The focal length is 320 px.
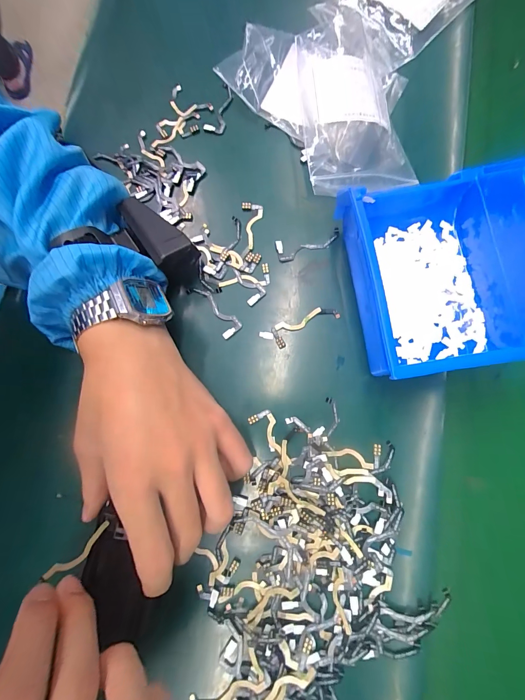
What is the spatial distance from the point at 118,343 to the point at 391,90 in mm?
317

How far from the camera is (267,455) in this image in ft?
0.777

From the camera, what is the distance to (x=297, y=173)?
28.0 centimetres

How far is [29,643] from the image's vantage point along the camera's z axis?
143 mm

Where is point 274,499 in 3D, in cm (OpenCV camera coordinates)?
(0.8, 10.4, 22.7)

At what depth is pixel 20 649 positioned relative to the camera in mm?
141

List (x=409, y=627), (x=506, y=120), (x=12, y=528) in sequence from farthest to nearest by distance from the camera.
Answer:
(x=506, y=120) > (x=12, y=528) > (x=409, y=627)

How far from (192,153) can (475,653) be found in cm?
44.7

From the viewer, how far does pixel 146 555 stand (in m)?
0.171

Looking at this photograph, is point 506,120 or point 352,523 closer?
point 352,523

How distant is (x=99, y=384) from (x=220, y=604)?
6.70 inches

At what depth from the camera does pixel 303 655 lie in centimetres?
20.7

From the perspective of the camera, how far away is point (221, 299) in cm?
26.2

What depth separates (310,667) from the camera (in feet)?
0.674

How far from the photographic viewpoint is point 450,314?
24.0cm

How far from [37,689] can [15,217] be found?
9.68 inches

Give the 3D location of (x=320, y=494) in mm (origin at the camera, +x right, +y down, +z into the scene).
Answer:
(40, 100, 224)

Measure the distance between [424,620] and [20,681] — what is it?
0.215 metres

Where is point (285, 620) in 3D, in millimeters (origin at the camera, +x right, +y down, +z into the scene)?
(16, 180, 216)

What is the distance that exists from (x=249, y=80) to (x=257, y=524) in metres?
0.354

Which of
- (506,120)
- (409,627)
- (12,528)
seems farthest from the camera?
(506,120)

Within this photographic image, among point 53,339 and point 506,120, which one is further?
point 506,120

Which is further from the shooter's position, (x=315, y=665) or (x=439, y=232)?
(x=439, y=232)
